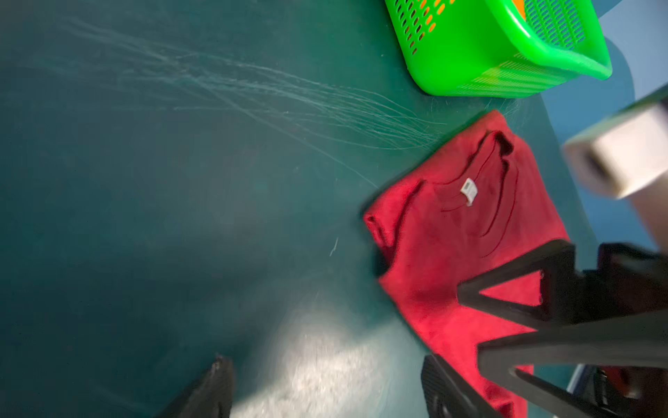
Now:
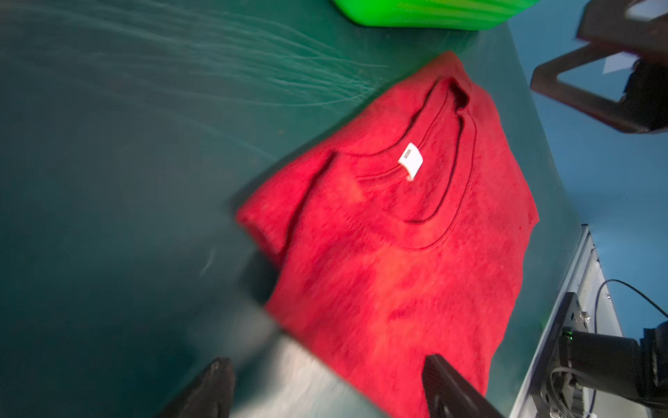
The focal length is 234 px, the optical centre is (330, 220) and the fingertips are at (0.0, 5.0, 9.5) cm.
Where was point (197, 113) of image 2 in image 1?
[331, 150]
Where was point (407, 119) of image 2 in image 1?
[465, 160]
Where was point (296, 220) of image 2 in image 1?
[400, 224]
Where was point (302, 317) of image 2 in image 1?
[403, 290]
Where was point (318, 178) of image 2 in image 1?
[412, 197]
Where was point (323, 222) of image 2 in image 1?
[417, 227]
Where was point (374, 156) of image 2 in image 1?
[446, 185]
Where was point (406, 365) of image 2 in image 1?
[468, 344]
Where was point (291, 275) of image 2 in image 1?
[398, 260]
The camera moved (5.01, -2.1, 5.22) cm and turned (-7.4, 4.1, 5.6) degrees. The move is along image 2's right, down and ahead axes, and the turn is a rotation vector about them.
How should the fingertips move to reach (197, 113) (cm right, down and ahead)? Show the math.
Match in image 1: (331, 150)
Lens distortion: small
Without the rotation = (331, 150) rotated by (7.4, -4.1, -5.6) degrees = (305, 116)
Disparity in x = 305 - 197 = 108 px
Pixels from centre = 305 - 330 = -25 px
Depth = (focal length * move right - pixels from centre * move ahead) / disparity = (234 * 5.01 - (-25) * 5.22) / 108 = (1172.34 - (-130.5)) / 108 = 1302.84 / 108 = 12.1 cm
Right of the camera: about -7.0 cm
Down from the camera: about -5.1 cm
Offset = (right, down, depth) - fingertips = (-7.0, -5.1, 12.1) - (0.0, 5.0, 9.5) = (-7.0, -10.1, 2.6) cm
Between the fingers? no
